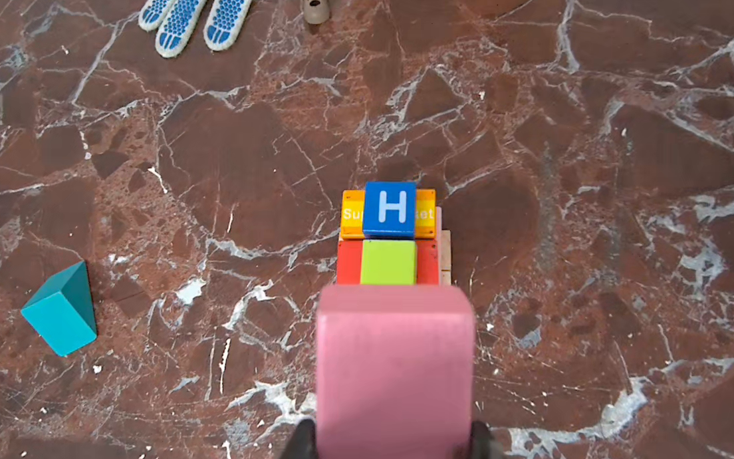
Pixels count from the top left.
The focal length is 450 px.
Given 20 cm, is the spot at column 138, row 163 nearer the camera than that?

No

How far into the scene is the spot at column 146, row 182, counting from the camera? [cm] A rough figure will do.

Approx. 36 cm

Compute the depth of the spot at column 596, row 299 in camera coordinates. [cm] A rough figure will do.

Approx. 28 cm

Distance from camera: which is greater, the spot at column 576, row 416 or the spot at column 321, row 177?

The spot at column 321, row 177

